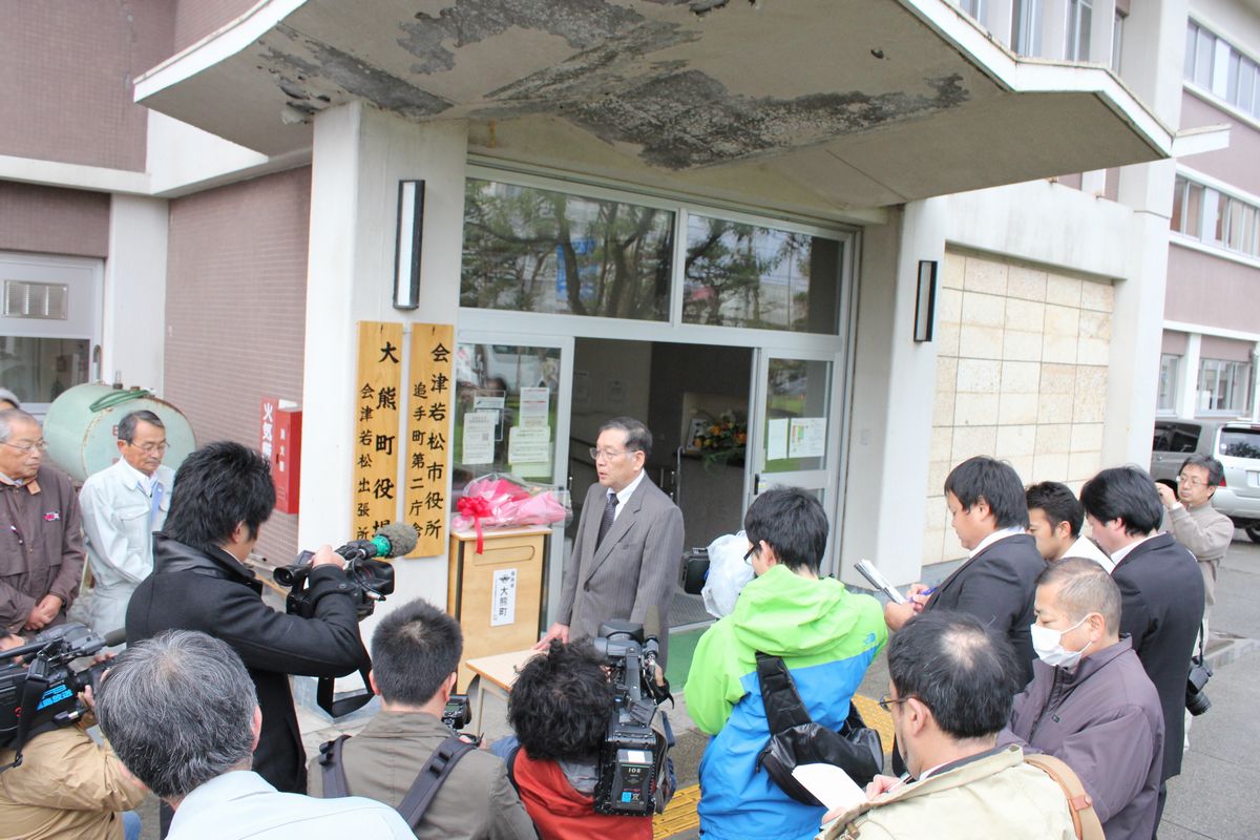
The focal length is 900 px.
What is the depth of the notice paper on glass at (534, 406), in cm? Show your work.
Opposite edges: (534, 386), (534, 427)
True size ≈ 26.1 cm
Apparent size = 427 - 386 = 41 px
Distance = focal length · true size / apparent size = 900 · 26.1 / 41 = 572.9 cm
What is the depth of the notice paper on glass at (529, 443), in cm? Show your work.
Opposite edges: (508, 445), (550, 445)
True size ≈ 27.3 cm
Apparent size = 550 - 508 = 42 px
Distance = focal length · true size / apparent size = 900 · 27.3 / 42 = 585.0 cm
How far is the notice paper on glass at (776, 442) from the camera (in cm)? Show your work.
Opposite edges: (777, 418), (775, 460)
True size ≈ 34.9 cm
Apparent size = √((777 - 775)² + (460 - 418)²) = 42 px
Distance = focal length · true size / apparent size = 900 · 34.9 / 42 = 747.9 cm
